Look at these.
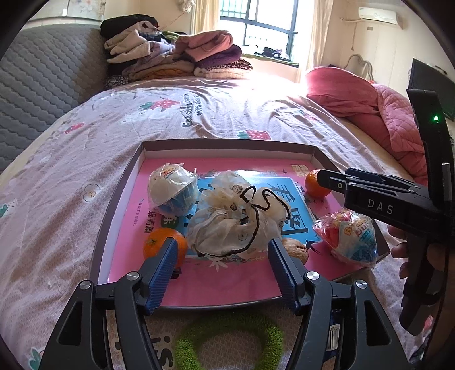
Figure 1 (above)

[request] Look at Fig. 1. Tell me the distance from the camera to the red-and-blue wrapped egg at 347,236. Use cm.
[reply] Around 12.8 centimetres.
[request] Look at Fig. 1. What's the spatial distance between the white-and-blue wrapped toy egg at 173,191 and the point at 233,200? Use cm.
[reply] About 5.1 centimetres, straight-line.
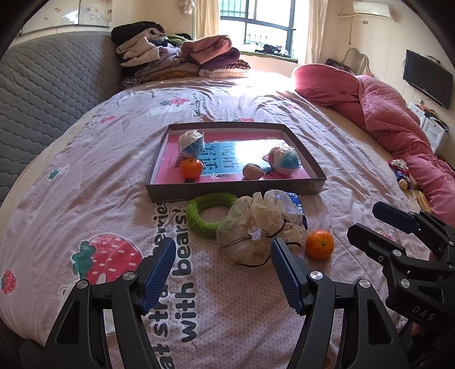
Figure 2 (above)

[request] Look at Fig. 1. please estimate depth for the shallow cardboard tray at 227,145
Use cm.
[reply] Depth: 26.6 centimetres.
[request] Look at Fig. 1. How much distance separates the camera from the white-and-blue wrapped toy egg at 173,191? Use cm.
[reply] The camera is 13.7 centimetres from the white-and-blue wrapped toy egg at 173,191.
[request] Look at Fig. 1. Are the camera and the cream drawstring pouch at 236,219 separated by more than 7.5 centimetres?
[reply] Yep.
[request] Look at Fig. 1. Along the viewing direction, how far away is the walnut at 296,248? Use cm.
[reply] That's 13.4 centimetres.
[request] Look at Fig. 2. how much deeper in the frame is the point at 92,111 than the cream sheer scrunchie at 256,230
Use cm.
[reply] 40.6 centimetres behind.
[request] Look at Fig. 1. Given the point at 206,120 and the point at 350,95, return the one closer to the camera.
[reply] the point at 206,120
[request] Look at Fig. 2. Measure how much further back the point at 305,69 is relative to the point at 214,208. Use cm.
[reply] Around 43.7 centimetres deeper.
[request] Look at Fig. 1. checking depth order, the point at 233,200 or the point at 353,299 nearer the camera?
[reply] The point at 353,299 is closest.
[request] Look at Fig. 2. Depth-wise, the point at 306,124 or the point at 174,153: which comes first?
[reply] The point at 174,153.
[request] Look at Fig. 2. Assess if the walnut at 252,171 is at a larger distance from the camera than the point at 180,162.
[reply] Nope.
